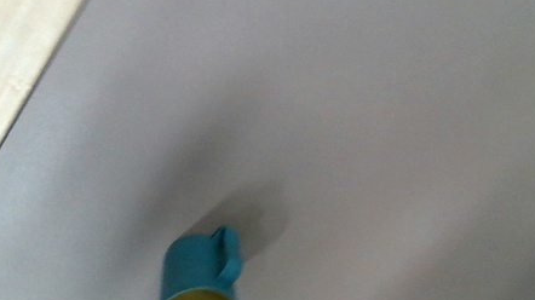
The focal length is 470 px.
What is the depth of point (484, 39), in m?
0.464
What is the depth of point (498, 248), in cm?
57.8
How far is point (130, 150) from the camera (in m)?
0.460
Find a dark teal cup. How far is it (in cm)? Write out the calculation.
Pixel: (202, 264)
Edges: (161, 284), (234, 290)
Span in pixels = √((234 − 161)² + (290 − 284)²) = 73 px
Actual span ≈ 7.1 cm
Depth = focal length × actual span / span in pixels = 470 × 7.1 / 73 = 45.7 cm
